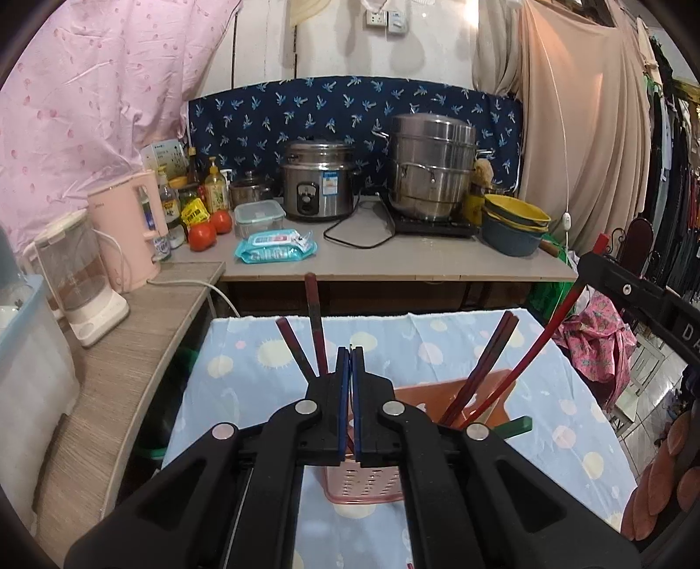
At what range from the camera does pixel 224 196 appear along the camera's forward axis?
886mm

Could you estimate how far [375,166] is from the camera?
41.05 inches

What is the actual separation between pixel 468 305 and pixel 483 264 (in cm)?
20.8

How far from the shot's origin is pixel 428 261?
26.14 inches

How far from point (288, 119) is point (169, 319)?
0.876m

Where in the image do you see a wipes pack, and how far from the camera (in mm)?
(275, 247), 626 mm

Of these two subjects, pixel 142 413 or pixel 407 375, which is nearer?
pixel 142 413

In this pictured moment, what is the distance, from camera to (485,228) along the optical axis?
0.776 metres

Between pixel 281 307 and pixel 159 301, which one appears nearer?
pixel 159 301

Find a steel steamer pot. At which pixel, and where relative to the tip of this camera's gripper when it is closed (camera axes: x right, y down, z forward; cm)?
(431, 167), offset (22.8, -36.4, 55.5)

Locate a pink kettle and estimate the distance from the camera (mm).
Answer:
(126, 227), 411 mm

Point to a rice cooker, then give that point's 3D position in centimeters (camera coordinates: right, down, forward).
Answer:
[318,180], at (-9.8, -31.4, 77.1)

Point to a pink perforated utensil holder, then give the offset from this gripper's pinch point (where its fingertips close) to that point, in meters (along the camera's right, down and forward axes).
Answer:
[367, 476], offset (0.013, 0.117, 0.042)

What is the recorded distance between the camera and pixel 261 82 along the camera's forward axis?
873 millimetres

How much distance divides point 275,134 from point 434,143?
0.645m

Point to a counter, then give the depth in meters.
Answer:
(393, 262), 0.656 meters

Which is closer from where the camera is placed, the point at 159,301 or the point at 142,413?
the point at 142,413

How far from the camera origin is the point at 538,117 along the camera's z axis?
2.447 ft

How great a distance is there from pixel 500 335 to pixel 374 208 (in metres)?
0.894

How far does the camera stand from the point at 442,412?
226mm

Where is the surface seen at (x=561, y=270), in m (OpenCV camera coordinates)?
(0.696, -0.045, 0.684)

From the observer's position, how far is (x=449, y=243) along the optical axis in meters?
0.774

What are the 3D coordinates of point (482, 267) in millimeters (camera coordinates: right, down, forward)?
(353, -44, 659)
